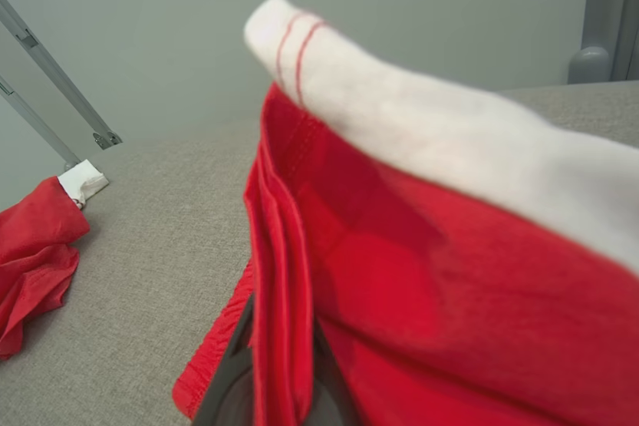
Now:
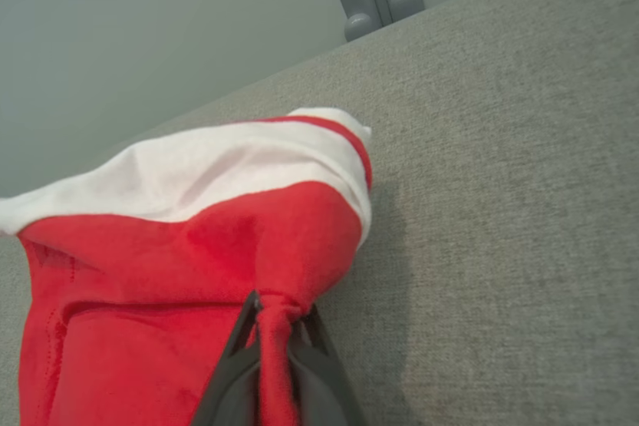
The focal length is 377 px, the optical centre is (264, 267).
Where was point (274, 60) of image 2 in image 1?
[473, 71]
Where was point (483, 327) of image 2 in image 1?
out of view
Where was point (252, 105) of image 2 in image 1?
[555, 117]
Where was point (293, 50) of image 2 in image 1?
[501, 66]
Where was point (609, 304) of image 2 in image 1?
out of view
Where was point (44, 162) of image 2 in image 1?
[173, 110]
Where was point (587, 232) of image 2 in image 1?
out of view
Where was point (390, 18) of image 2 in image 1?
[631, 62]
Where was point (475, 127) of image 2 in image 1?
out of view
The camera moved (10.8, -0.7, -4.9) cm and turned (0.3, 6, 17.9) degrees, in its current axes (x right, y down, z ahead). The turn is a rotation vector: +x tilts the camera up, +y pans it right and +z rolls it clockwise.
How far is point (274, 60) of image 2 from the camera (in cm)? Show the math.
Match in image 1: (473, 71)
Lens distortion: small
Without the rotation = (473, 71) rotated by (-0.3, -6, -17.9) degrees = (359, 35)
Parallax in x = 359 - 274 = 85 px
Pixels from centre = 359 - 264 = 95 px
Depth = (focal length * move right - pixels from centre * move ahead) / parallax = (377 * 10.8 - 95 * (-4.9)) / 85 = (4071.6 - (-465.5)) / 85 = 4537.1 / 85 = 53.4 cm
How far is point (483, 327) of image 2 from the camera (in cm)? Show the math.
Match in image 1: out of view, so can't triangulate
Depth by eye ~ 11.3 cm
